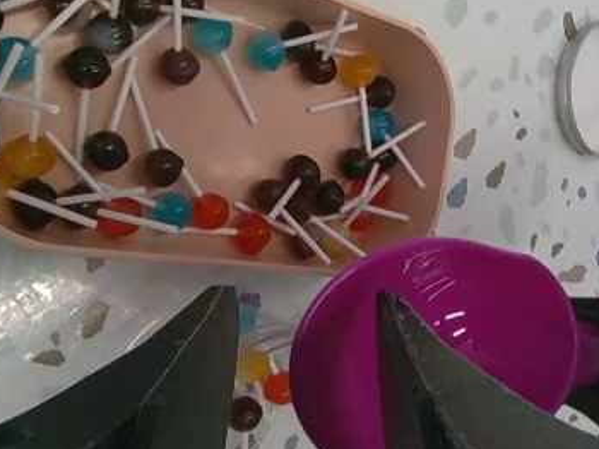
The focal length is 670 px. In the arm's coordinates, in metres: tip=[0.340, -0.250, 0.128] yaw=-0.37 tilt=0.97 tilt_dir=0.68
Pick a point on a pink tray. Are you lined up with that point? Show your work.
Pink tray: at (442, 107)
Where the gripper would land, going straight down: (304, 299)
Error right in the picture: about 0.123 m
Error up in the picture: about 0.052 m
Picture right, in the arm's axes = (cos(yaw), sin(yaw)) = (cos(-0.37), sin(-0.37)) = (0.932, -0.362)
Picture up, in the arm's axes = (-sin(yaw), cos(yaw)) = (0.362, 0.932)
Move = error right * picture right + error up * picture up = 0.123 * (0.932, -0.362) + 0.052 * (0.362, 0.932) = (0.133, 0.004) m
Goal = tip + move = (0.340, -0.250) + (0.133, 0.004) = (0.473, -0.246) m
Length of the move = sqrt(0.133^2 + 0.004^2) = 0.133 m
Lined up (within 0.02 m)? 0.133 >= 0.02, so no
